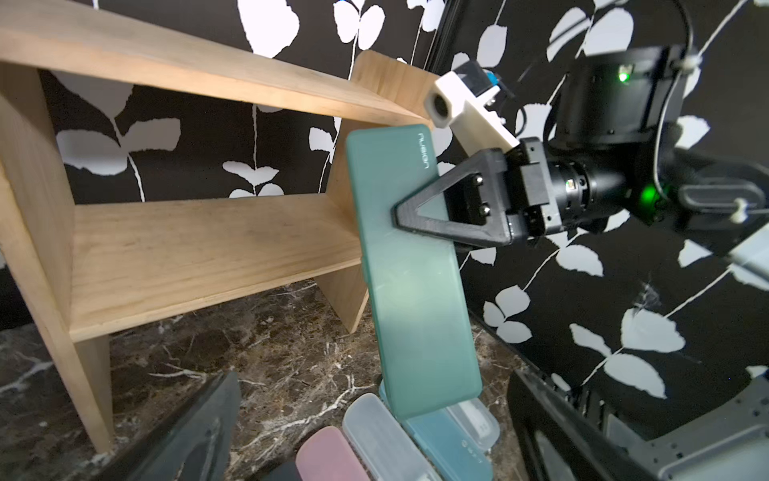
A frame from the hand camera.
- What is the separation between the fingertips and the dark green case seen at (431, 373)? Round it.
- approximately 0.10 metres
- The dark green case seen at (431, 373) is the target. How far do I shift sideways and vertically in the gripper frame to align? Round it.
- right by 0.04 metres, down by 0.08 metres
